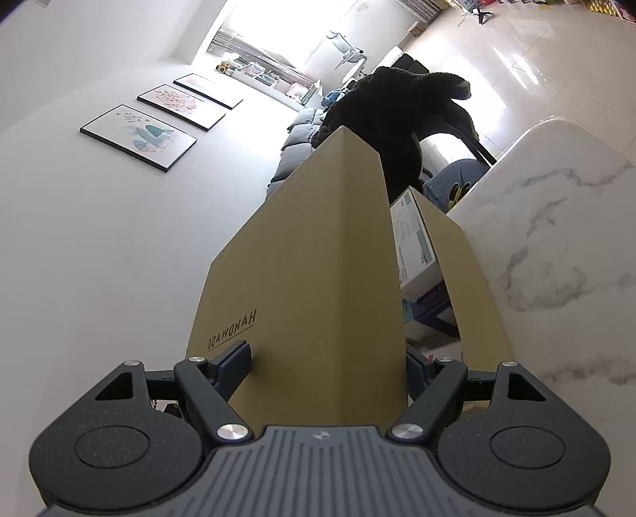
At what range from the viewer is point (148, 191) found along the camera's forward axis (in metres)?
1.295

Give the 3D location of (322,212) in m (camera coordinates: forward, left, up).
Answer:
(0.139, 0.000, 0.030)

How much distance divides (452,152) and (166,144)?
1.816m

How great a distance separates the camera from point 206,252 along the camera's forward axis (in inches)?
52.07

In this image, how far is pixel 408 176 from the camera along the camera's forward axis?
0.908 m

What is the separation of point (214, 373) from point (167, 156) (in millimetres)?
1817

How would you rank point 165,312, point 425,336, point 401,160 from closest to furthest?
point 425,336 → point 401,160 → point 165,312

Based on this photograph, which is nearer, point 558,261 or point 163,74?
point 558,261

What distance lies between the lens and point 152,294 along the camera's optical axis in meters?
1.030

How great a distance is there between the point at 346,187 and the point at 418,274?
0.195 metres

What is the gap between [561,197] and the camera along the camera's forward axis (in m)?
0.271

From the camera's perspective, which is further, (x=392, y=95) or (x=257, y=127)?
(x=257, y=127)

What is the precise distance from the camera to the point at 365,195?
144 mm

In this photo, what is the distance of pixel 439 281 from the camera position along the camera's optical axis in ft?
1.020

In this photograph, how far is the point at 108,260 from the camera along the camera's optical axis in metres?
0.972

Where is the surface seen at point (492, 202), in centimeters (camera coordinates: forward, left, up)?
(37.7, -25.0, 10.7)

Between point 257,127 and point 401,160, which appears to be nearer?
point 401,160

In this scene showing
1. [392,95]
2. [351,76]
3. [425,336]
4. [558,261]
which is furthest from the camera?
[351,76]

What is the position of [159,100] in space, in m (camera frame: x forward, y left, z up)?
(1.805, 1.282, 1.392)

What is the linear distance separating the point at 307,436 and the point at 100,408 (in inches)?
2.04

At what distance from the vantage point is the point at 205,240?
53.59 inches

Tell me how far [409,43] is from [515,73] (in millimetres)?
2665

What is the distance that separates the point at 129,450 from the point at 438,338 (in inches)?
14.96
